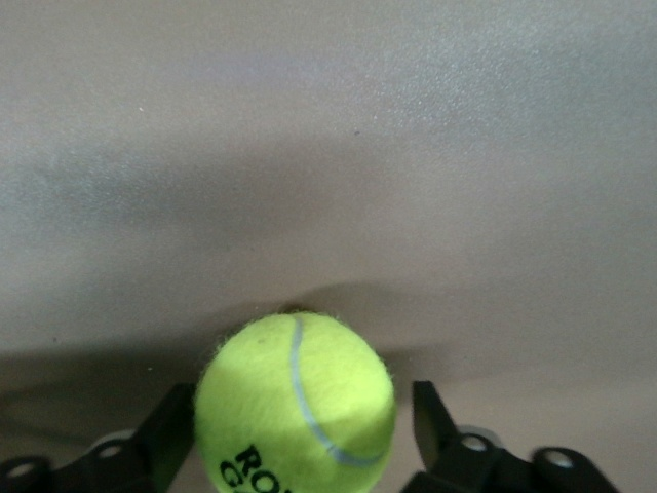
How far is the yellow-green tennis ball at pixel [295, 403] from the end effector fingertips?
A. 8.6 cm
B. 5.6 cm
B. 5.6 cm
